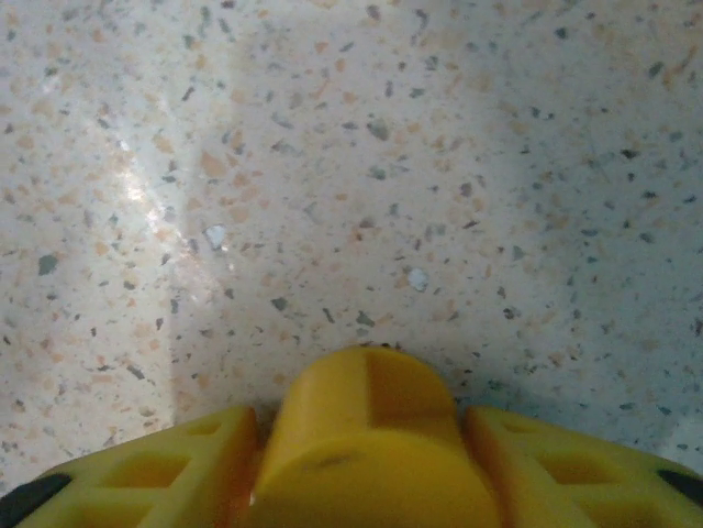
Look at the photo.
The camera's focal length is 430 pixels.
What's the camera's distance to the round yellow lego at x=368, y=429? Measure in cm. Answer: 6
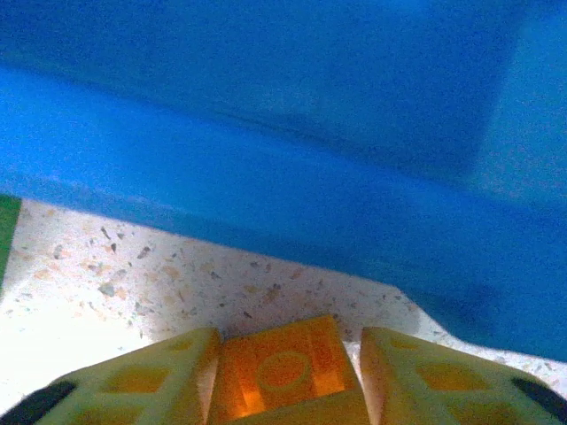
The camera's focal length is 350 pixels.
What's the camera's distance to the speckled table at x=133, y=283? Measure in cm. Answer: 9
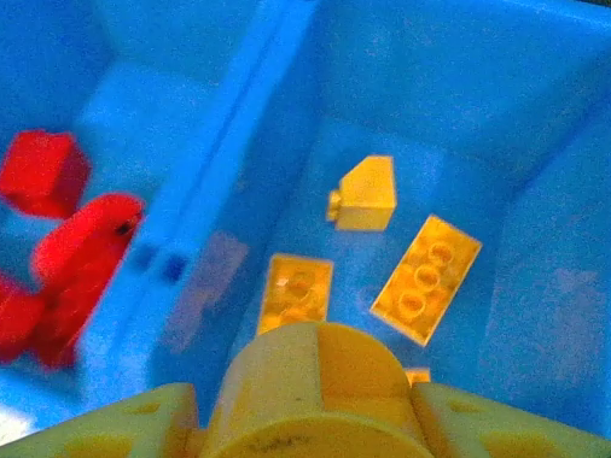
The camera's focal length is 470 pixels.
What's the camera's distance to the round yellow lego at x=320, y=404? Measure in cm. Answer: 7
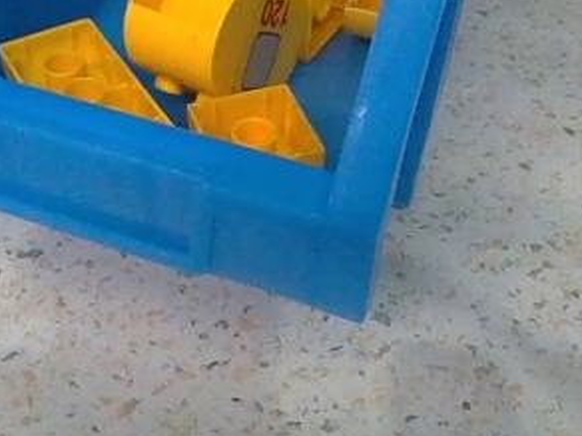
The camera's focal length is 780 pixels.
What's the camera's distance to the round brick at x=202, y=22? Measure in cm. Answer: 22
